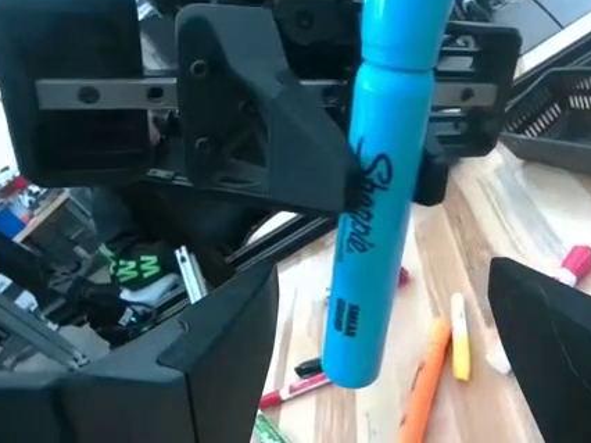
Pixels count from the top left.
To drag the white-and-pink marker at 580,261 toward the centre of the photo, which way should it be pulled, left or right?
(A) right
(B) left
(B) left
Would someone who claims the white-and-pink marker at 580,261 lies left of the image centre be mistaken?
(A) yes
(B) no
(A) yes
